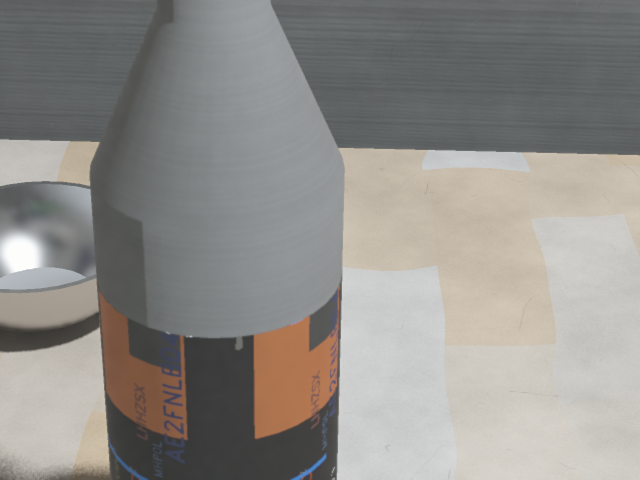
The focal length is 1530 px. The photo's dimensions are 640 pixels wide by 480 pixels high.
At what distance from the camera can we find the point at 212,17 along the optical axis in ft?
1.37

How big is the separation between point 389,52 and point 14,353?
41.7 cm

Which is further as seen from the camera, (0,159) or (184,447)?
(0,159)

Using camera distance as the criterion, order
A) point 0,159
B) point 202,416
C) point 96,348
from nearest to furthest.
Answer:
point 202,416, point 96,348, point 0,159

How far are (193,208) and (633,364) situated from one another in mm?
330

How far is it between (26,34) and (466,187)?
0.35 metres

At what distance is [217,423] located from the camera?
45.9cm

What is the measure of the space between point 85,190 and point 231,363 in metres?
0.32

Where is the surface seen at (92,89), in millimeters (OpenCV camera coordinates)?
(-155, -102, 1043)

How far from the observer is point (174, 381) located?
0.45 m

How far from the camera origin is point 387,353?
699 mm

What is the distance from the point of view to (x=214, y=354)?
0.45 m

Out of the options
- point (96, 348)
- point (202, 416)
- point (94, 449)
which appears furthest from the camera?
point (96, 348)

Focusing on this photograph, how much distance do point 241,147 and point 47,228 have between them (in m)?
0.35

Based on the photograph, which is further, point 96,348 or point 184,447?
point 96,348

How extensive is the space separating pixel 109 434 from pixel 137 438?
2.2 centimetres

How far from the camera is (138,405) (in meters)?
0.47

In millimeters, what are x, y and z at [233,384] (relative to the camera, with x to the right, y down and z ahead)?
(-26, 43, 452)

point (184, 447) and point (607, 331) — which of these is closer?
point (184, 447)

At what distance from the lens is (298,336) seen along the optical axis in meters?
0.45

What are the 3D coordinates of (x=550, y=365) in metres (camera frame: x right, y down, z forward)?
(0.104, 0.057, 0.693)

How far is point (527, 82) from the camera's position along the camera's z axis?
3.387 feet

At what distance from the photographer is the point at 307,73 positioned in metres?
1.03
